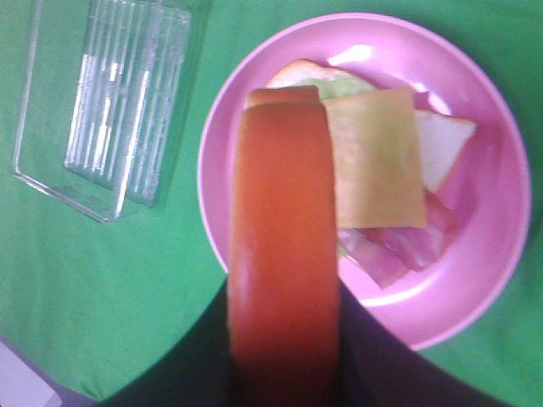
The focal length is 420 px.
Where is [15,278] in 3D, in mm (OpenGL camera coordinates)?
(-279, -99, -468)

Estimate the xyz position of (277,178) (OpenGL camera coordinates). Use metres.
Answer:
(0.001, 0.002, -0.078)

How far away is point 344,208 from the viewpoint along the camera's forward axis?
26.4cm

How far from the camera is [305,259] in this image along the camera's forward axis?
0.075m

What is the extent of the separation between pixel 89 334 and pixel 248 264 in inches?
15.94

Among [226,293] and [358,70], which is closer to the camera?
[226,293]

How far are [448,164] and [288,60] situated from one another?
12.4cm

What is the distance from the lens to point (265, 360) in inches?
2.85

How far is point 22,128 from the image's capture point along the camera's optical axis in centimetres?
38.4

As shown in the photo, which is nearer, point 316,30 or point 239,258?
point 239,258

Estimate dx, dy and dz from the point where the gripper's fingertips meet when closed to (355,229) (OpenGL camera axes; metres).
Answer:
(0.051, 0.006, -0.141)

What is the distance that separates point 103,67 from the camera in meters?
0.390

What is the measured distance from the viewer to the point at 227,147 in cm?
31.6

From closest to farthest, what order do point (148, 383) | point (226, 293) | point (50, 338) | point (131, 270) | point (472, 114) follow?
point (148, 383) < point (226, 293) < point (472, 114) < point (131, 270) < point (50, 338)

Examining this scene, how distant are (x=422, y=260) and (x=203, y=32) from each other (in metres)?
0.239

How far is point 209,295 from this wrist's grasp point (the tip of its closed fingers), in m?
0.242

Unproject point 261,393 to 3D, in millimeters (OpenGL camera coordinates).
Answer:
(-2, -35, -72)

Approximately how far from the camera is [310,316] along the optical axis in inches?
2.91

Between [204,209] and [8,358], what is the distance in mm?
350

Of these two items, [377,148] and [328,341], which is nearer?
[328,341]

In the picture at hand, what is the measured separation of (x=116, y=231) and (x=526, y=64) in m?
0.344

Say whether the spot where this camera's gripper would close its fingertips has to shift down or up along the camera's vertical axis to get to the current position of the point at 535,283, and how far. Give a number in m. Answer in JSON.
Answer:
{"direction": "down", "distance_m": 0.024}

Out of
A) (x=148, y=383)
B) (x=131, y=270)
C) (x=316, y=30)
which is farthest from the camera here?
(x=131, y=270)

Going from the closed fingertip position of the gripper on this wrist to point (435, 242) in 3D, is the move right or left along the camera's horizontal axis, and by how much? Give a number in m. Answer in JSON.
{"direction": "right", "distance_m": 0.092}

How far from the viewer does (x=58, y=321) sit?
0.438 metres

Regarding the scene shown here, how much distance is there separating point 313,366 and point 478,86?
0.207 m

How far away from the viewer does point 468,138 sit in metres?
0.243
